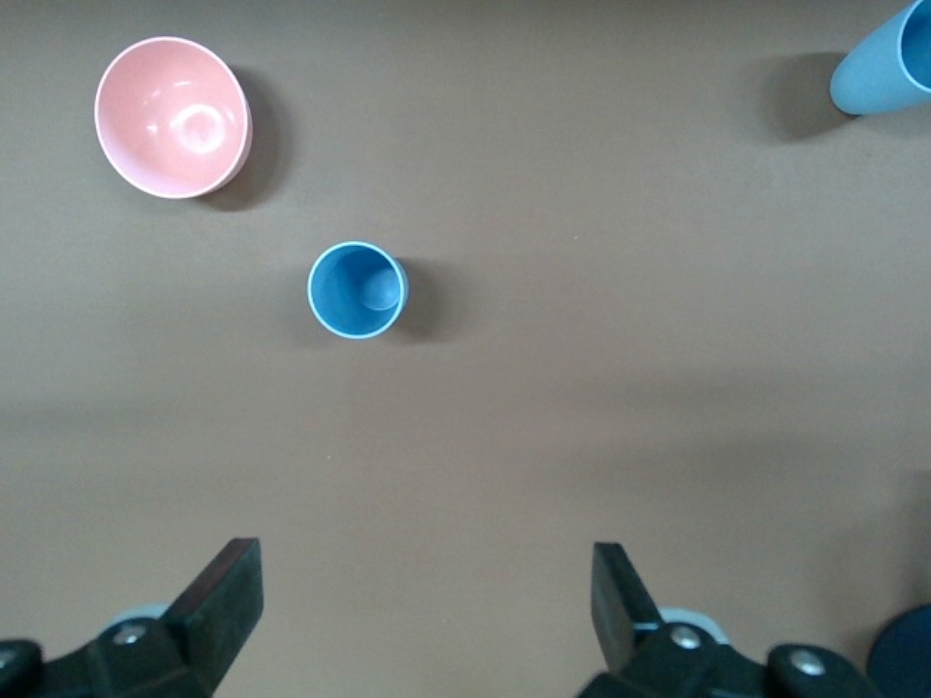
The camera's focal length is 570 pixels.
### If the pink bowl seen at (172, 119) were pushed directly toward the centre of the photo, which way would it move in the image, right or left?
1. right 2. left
1

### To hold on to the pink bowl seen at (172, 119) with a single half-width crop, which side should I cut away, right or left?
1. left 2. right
2

